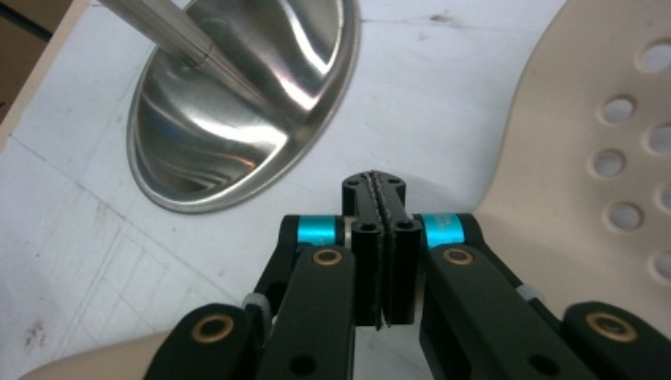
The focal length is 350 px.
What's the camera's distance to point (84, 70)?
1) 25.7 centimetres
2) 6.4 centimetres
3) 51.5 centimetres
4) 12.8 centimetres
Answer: 1)
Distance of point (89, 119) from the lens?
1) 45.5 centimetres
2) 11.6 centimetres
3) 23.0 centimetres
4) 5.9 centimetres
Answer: 3)
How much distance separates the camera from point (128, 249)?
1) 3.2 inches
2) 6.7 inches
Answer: 2)
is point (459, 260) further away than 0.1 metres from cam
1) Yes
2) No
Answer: 2)
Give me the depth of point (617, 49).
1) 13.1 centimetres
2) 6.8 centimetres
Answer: 2)
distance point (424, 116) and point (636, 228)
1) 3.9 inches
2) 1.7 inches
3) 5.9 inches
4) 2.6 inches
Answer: 4)
